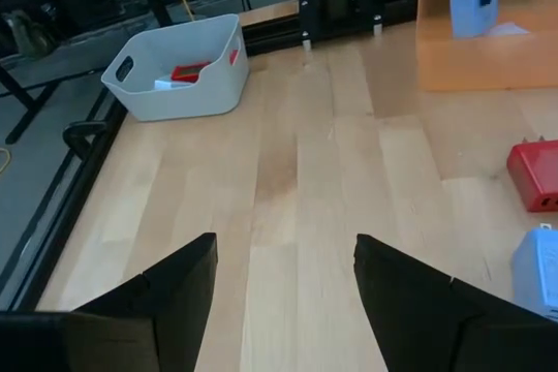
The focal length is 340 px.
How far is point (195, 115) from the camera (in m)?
0.49
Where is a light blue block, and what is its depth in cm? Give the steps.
Position in the image: (473, 16)
Opposite edges: (452, 18), (496, 18)
Size in pixels = 496 - 452 = 44 px
Actual size ≈ 5.0 cm
Distance = focal length * actual size / size in pixels = 340 * 5.0 / 44 = 38.6 cm
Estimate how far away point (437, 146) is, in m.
0.35
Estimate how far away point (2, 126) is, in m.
2.67
